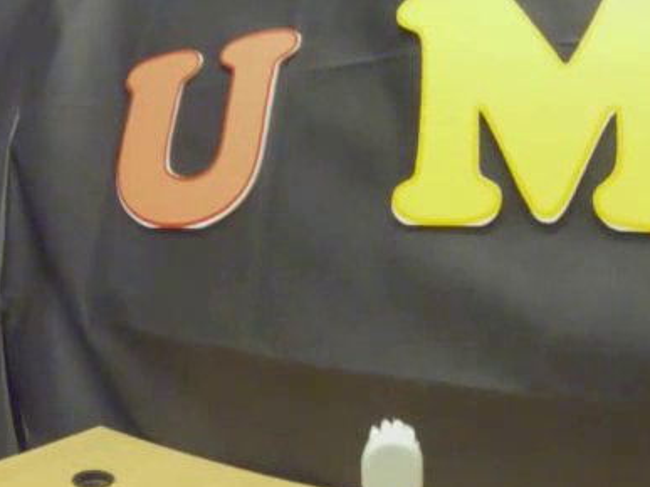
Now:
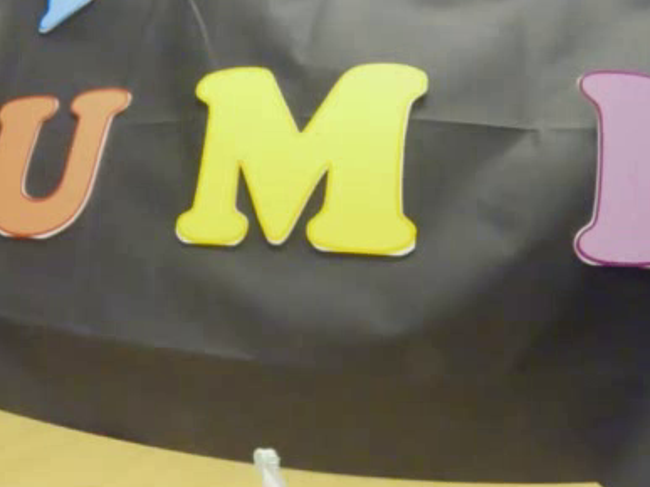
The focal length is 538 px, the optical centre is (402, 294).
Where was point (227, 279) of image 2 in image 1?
[474, 276]
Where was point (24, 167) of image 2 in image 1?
[166, 139]
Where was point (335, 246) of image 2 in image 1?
[635, 223]
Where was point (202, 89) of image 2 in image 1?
[407, 15]
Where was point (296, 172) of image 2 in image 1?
[567, 118]
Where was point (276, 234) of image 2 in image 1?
[547, 207]
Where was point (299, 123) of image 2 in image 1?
[561, 52]
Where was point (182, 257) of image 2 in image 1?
[404, 246]
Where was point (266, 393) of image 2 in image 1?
[539, 435]
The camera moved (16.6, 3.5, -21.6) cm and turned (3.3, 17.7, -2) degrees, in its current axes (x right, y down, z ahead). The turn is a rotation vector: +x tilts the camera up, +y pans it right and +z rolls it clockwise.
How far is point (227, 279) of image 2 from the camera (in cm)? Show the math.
In image 1: (474, 276)
Lens distortion: too large to triangulate
Depth by eye: about 75.2 cm
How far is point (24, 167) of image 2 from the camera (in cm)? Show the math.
In image 1: (166, 139)
Lens distortion: too large to triangulate
Depth by eye: about 79.5 cm
